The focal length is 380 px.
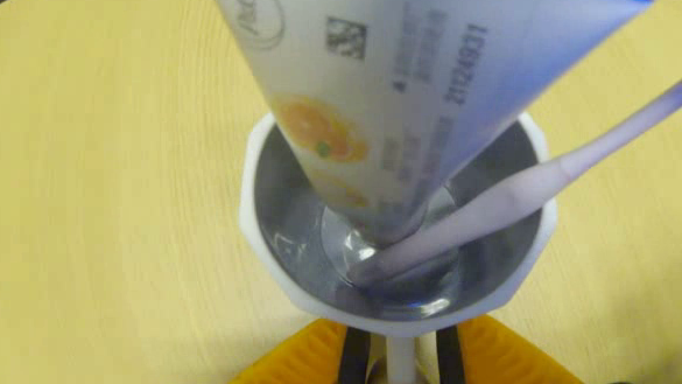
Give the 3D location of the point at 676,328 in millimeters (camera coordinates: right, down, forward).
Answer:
(236, 128, 172)

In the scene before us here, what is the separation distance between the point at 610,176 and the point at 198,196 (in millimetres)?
273

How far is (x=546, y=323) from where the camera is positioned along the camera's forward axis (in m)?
0.185

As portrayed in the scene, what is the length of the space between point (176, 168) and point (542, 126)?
0.246 m

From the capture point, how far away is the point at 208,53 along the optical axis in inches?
9.80

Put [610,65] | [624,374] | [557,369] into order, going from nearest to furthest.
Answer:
[557,369], [624,374], [610,65]

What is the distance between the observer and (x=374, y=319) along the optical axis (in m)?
0.092

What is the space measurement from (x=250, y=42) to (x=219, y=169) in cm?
18.0

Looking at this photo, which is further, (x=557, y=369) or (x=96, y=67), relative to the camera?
(x=96, y=67)

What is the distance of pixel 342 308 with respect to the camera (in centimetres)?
9.5

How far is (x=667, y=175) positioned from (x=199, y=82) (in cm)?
36.4

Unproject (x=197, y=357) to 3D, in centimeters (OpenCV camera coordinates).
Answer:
(-8.6, 10.9, 18.6)

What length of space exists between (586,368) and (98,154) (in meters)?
0.362

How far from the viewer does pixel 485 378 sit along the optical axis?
90 mm

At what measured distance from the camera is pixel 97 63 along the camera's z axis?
252 mm

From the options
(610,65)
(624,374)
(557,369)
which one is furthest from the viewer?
(610,65)

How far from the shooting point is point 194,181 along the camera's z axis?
21.9cm

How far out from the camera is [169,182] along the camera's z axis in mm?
219

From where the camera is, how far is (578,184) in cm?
21.1

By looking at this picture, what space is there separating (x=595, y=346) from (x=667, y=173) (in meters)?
0.164

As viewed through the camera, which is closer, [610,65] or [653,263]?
[653,263]

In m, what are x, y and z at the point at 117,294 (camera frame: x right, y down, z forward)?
(-0.143, 0.076, 0.197)

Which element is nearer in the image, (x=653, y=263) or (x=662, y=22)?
(x=653, y=263)
